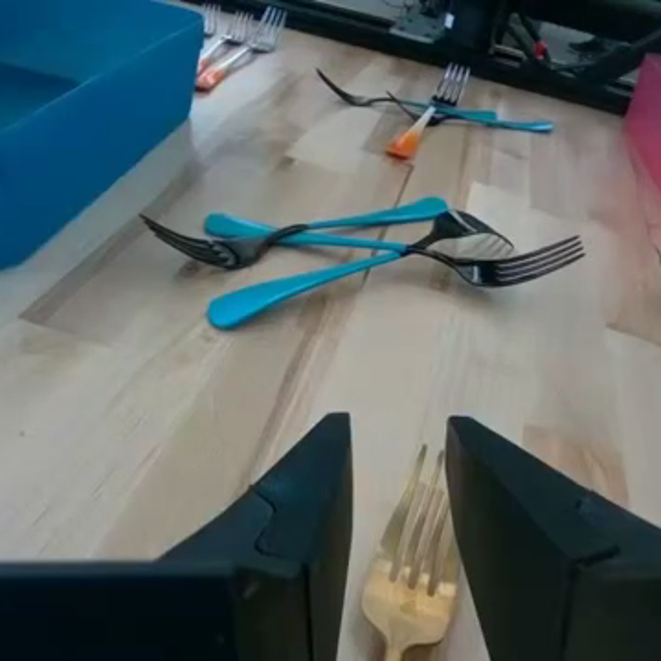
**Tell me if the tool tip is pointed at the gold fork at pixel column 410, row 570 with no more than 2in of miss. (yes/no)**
No

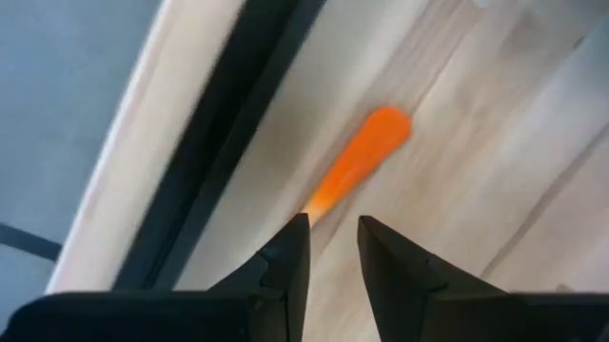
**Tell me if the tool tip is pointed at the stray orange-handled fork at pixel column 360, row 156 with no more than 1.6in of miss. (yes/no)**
Yes

